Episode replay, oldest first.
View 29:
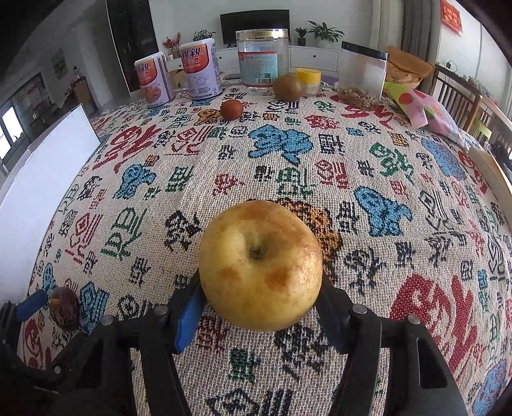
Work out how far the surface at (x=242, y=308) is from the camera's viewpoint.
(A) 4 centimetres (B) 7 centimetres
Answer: B
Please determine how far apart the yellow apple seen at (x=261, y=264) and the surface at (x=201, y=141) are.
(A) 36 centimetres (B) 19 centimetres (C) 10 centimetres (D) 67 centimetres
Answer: B
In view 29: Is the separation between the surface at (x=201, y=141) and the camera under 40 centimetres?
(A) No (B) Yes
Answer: B
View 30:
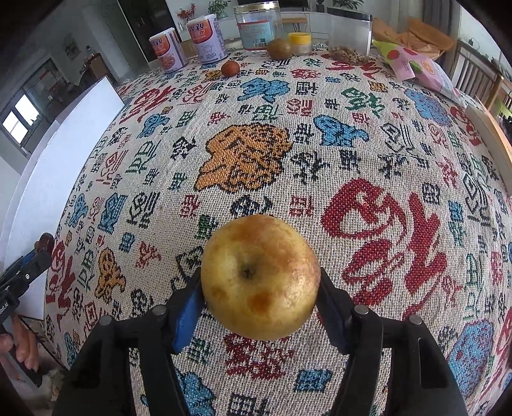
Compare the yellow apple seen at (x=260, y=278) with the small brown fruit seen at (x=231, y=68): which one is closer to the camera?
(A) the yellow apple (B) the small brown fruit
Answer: A
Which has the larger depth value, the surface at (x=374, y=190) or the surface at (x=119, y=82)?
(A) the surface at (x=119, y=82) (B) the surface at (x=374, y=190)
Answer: A
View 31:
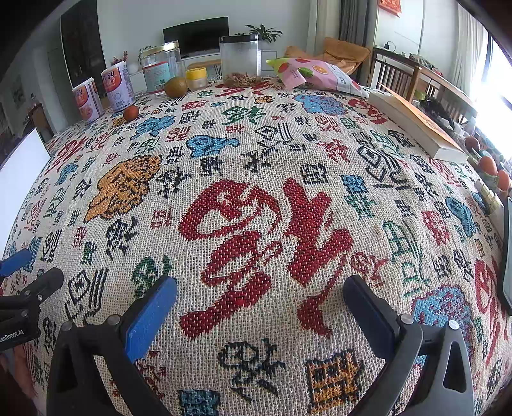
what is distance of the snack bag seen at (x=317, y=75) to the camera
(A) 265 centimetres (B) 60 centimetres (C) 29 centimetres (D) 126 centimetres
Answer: C
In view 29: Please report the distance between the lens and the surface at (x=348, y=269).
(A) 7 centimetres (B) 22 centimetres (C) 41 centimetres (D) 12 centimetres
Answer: D
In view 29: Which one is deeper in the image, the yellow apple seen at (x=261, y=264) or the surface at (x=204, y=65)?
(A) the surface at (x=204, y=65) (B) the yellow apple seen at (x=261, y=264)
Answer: A
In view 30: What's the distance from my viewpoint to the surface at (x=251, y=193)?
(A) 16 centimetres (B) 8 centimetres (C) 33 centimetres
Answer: A
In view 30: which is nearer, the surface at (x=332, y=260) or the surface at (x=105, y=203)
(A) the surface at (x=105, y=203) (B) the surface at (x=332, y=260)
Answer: B
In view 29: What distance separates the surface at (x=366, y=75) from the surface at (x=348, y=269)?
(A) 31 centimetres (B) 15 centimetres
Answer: A
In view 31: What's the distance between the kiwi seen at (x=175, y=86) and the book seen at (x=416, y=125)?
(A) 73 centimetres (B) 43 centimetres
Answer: B
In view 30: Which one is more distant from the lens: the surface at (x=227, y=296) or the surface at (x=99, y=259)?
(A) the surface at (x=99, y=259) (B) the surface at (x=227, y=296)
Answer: A
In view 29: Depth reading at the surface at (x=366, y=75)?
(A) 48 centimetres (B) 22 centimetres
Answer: B
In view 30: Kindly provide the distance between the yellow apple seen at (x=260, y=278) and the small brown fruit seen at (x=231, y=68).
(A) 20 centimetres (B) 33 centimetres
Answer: B
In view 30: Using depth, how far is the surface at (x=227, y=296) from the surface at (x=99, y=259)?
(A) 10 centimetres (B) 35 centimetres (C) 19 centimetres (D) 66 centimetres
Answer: C
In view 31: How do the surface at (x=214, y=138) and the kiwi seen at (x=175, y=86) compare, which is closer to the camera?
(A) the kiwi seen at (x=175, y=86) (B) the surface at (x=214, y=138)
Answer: B
